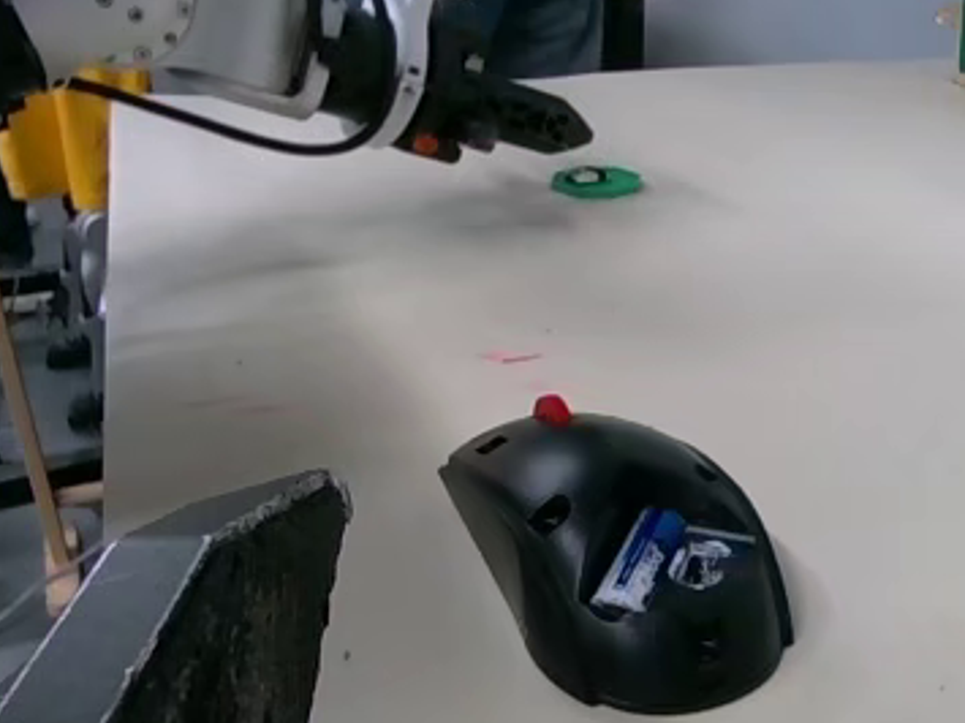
how wide the glossy black mouse cover located at column 566, row 498 is? Answer in a sentence.
My estimate is 6 centimeters.
